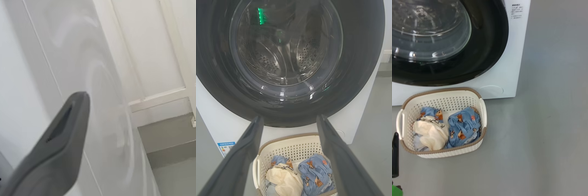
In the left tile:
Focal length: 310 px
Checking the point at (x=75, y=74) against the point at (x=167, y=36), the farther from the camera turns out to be the point at (x=167, y=36).
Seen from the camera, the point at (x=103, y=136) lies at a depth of 50.4 cm.
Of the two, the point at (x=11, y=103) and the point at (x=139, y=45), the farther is the point at (x=139, y=45).
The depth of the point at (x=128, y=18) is 111.2 cm.
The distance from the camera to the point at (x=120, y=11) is 110.6 cm.
